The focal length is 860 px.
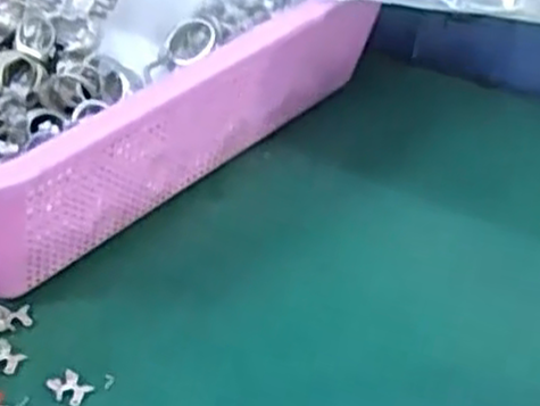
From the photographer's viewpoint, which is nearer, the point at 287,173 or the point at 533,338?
the point at 533,338

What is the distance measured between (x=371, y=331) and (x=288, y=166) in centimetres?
11.7

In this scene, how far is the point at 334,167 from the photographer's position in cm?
42.1

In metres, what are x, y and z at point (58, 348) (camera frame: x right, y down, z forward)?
(-0.080, 0.055, 0.315)

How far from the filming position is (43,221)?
31.2cm

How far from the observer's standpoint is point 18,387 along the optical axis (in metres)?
0.299

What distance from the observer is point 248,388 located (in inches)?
11.93

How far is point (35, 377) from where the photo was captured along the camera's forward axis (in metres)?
0.303

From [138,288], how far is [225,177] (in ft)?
0.272

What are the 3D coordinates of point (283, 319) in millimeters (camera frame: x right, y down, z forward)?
(5, 45, 332)

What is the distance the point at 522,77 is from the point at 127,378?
0.278 metres

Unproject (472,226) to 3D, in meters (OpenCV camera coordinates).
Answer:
(0.088, 0.011, 0.390)

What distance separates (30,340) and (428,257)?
0.168 metres

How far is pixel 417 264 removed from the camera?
364mm

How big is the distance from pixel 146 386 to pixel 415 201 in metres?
0.164

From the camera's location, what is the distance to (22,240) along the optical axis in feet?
1.014

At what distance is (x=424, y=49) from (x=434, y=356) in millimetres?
224

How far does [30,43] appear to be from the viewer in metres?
0.434

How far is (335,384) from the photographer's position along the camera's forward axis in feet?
1.001
